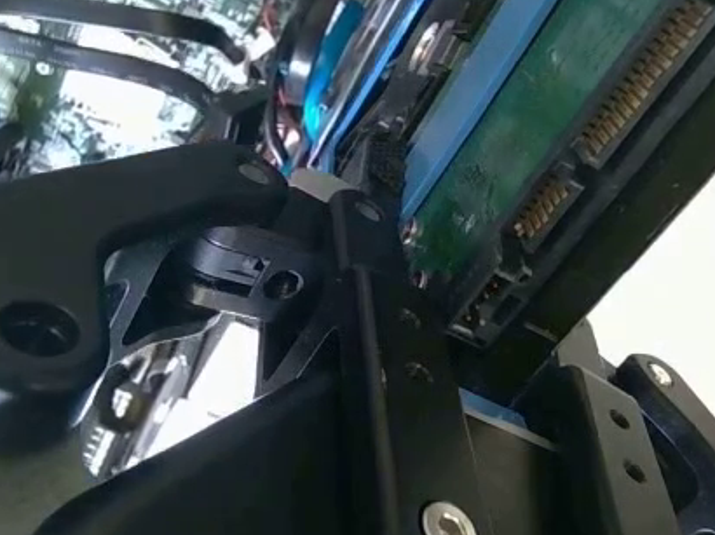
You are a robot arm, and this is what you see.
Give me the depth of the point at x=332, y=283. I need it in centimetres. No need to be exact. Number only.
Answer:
10
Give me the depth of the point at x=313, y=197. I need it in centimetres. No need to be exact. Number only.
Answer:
12
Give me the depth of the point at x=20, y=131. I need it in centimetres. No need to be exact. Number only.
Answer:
35
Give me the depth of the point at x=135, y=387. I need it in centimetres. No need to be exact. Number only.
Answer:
41
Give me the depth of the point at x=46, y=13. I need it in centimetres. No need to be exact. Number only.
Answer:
19
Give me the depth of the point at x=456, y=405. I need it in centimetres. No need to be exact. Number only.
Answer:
8
